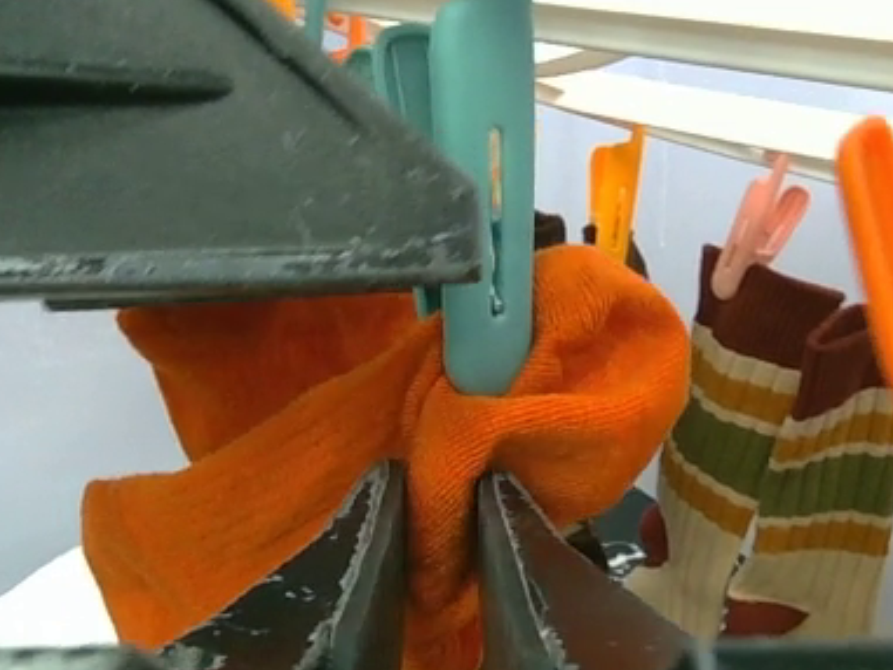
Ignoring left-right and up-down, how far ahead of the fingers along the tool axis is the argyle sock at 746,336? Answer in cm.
about 20cm
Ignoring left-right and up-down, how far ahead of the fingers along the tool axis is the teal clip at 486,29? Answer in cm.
about 3cm
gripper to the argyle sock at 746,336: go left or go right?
right
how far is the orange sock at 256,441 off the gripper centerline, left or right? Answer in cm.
3cm to the left
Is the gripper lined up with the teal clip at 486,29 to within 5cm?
nope
